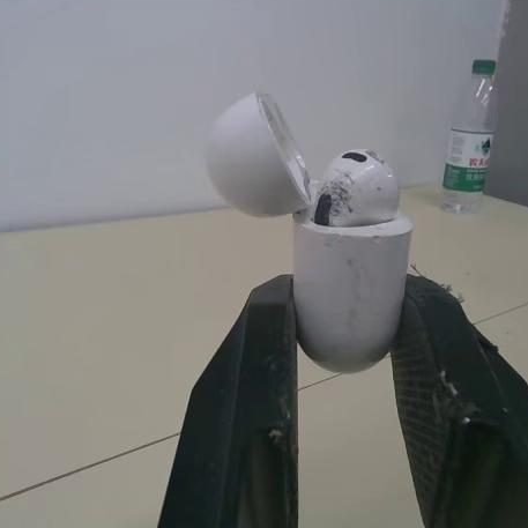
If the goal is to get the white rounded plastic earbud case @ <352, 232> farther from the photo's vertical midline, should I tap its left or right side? left
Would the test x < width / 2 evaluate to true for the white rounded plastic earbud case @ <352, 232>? no
